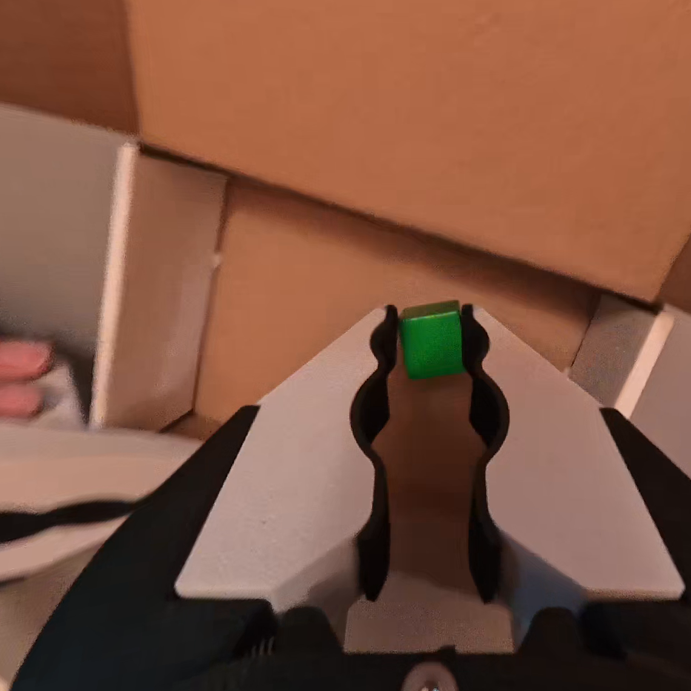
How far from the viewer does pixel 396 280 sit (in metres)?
0.19

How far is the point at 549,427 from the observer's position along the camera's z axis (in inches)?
3.28

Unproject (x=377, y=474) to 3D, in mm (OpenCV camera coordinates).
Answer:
(6, 21, 79)

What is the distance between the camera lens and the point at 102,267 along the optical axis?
22.2 centimetres

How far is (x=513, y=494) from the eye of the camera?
0.07m

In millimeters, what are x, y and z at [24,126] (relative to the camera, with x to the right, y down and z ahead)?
(-119, -84, 217)

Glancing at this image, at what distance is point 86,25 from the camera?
4.71 inches

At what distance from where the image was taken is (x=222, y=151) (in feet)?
0.45

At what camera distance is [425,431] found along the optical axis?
19.7 centimetres

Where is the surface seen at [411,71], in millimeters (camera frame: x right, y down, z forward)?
(17, -62, 110)

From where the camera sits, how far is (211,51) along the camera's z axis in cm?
12.5

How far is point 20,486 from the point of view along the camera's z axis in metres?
0.16
